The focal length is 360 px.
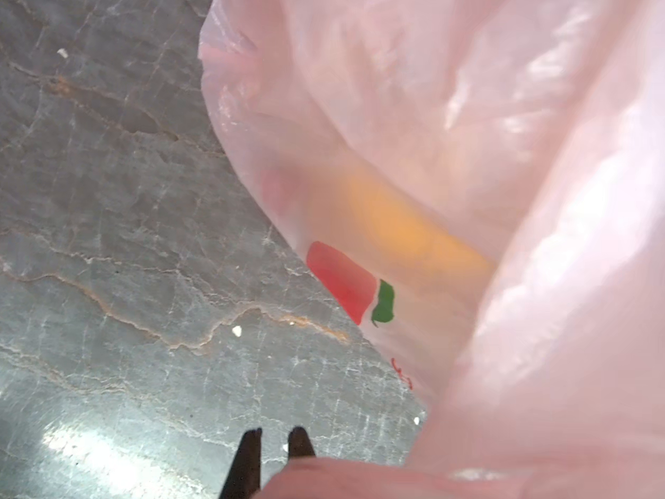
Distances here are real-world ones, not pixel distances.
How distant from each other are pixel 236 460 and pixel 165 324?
0.484ft

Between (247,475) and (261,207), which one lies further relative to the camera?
(261,207)

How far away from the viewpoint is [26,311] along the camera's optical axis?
0.171 meters

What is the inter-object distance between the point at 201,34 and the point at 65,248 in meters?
0.156

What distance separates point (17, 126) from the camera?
175 millimetres

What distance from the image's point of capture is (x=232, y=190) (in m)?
0.231

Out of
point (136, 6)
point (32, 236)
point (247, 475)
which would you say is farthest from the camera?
point (136, 6)

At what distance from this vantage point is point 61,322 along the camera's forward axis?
17.8 centimetres

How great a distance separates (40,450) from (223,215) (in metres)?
0.158

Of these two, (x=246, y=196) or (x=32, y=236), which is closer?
(x=32, y=236)

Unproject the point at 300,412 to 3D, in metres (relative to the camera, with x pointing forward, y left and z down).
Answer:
(0.241, 0.023, 0.102)

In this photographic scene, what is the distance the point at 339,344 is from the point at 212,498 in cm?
12.0

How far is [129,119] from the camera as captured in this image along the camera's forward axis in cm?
20.4

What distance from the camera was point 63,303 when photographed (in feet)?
0.590

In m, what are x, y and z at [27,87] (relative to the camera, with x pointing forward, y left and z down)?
(0.179, 0.175, -0.088)

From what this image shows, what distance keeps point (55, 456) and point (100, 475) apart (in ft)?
0.086

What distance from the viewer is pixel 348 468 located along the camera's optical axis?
80 millimetres

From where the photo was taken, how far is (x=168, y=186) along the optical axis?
8.33 inches

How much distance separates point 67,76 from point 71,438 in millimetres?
194

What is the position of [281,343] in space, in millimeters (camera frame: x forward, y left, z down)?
(238, 36, 59)

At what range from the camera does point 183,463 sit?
0.203 m

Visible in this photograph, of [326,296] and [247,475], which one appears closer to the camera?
[247,475]

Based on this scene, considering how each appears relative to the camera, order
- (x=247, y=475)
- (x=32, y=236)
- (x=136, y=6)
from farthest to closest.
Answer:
(x=136, y=6), (x=32, y=236), (x=247, y=475)
